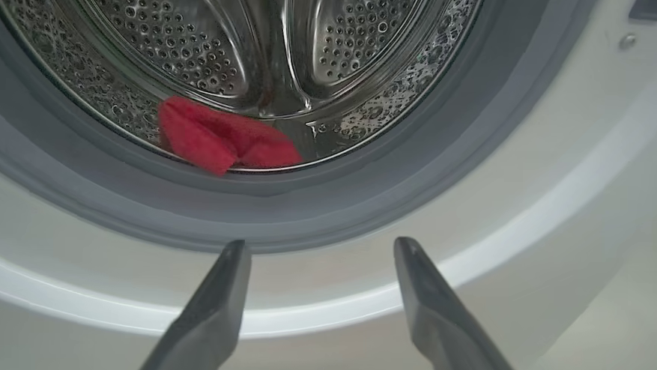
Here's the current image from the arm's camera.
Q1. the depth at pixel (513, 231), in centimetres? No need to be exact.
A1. 24

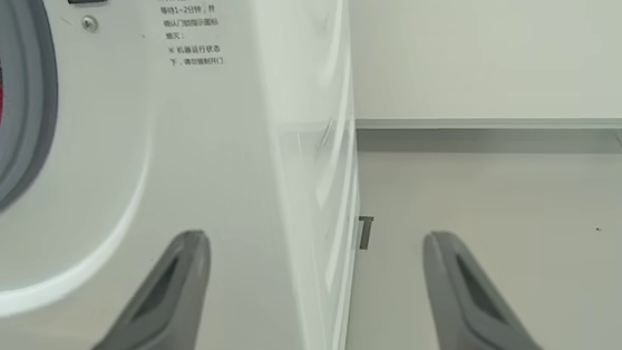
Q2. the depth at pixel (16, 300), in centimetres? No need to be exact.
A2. 40

